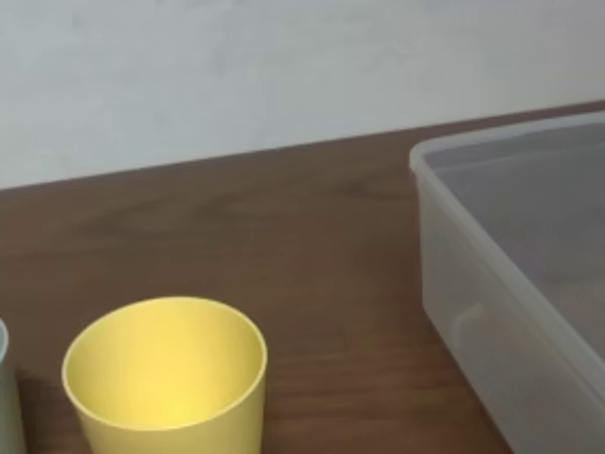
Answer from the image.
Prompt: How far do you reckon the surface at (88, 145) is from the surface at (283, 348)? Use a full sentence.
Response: The real-world distance between the surface at (88, 145) and the surface at (283, 348) is approximately 28.2cm.

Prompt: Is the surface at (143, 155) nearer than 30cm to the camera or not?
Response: no

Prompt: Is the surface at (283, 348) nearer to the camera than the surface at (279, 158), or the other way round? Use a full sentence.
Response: Of the surface at (279, 158) and the surface at (283, 348), the lower depth value goes to the surface at (283, 348).

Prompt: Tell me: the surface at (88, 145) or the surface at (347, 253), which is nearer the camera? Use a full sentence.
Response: Of the two, the surface at (88, 145) and the surface at (347, 253), the one nearest the camera is the surface at (347, 253).

